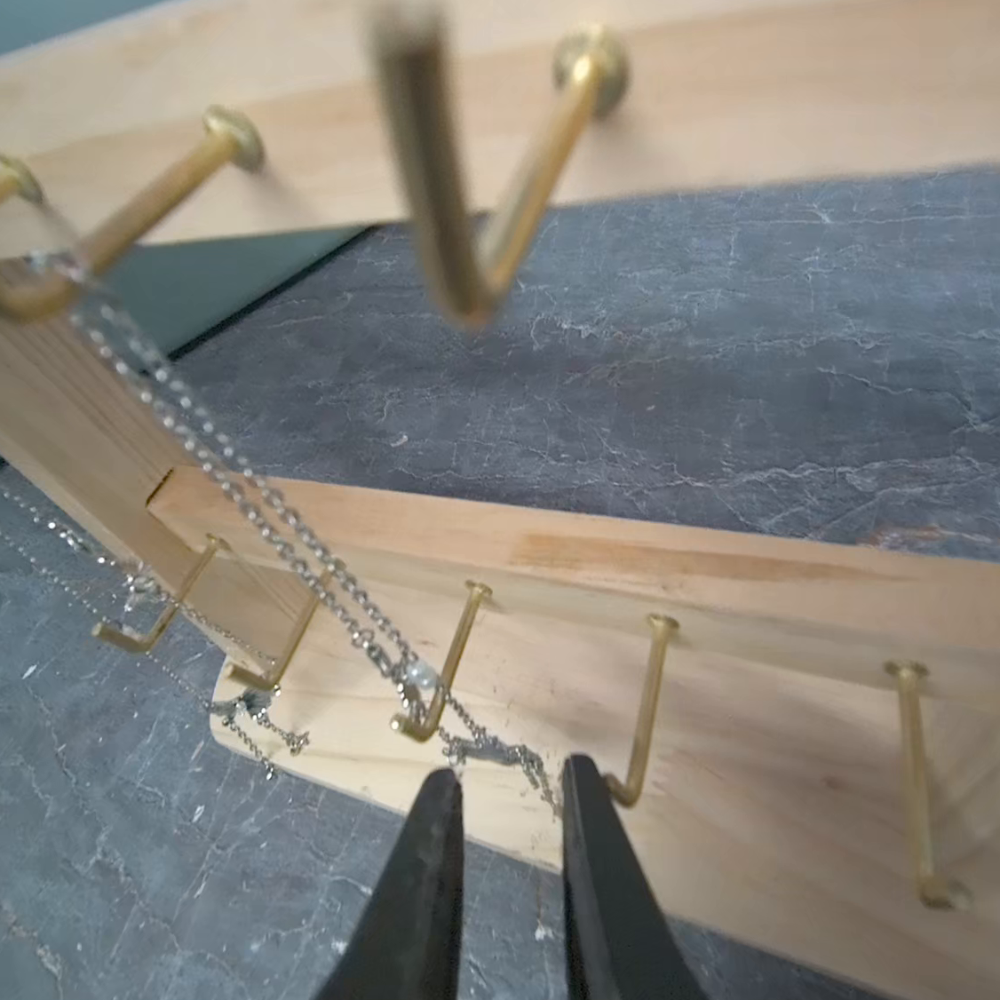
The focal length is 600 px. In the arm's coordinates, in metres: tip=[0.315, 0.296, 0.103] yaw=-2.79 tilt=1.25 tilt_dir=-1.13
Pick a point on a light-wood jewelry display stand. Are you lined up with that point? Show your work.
Light-wood jewelry display stand: at (814, 837)
Spot straight below the gripper: (600, 930)
Offset right in the picture ≈ 0.057 m
Offset up in the picture ≈ 0.014 m
Picture right, in the arm's axes = (cos(yaw), sin(yaw)) = (cos(-2.79), sin(-2.79)) = (-0.939, -0.344)
Picture up, in the arm's axes = (-sin(yaw), cos(yaw)) = (0.344, -0.939)
Move = offset right · picture right + offset up · picture up = 0.057 · (-0.939, -0.344) + 0.014 · (0.344, -0.939) = (-0.049, -0.033) m
New position = tip + move = (0.315, 0.296) + (-0.049, -0.033) = (0.266, 0.263) m
Distance to move = √((-0.049)² + (-0.033)²) = 0.059 m
Lined up (within 0.02 m)? 0.059 ≥ 0.02, so no
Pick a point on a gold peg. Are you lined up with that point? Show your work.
Gold peg: at (908, 685)
Spot straight below the gripper: (600, 930)
Offset right in the picture ≈ 0.067 m
Offset up in the picture ≈ 0.017 m
Picture right, in the arm's axes = (cos(yaw), sin(yaw)) = (cos(-2.79), sin(-2.79)) = (-0.939, -0.344)
Picture up, in the arm's axes = (-sin(yaw), cos(yaw)) = (0.344, -0.939)
Move = offset right · picture right + offset up · picture up = 0.067 · (-0.939, -0.344) + 0.017 · (0.344, -0.939) = (-0.057, -0.039) m
New position = tip + move = (0.315, 0.296) + (-0.057, -0.039) = (0.258, 0.257) m
Distance to move = √((-0.057)² + (-0.039)²) = 0.069 m
Lined up (within 0.02 m)? 0.069 ≥ 0.02, so no
